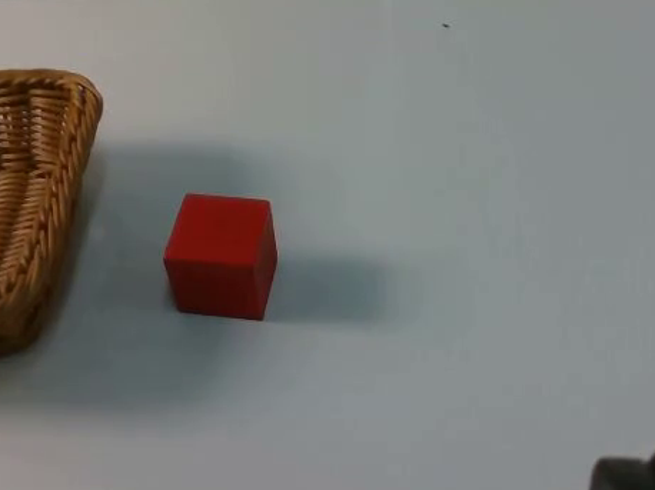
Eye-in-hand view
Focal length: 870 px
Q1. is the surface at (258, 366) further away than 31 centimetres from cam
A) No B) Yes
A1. B)

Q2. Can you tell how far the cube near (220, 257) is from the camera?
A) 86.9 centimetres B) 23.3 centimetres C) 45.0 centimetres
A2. C)

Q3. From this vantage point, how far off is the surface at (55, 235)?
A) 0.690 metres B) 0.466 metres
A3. B)

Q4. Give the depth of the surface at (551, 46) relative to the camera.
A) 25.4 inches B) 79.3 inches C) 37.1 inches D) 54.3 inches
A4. A)

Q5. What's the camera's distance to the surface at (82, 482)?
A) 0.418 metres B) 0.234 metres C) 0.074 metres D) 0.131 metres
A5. A)

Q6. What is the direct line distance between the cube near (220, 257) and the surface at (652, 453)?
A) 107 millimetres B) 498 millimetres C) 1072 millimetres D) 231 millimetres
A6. D)

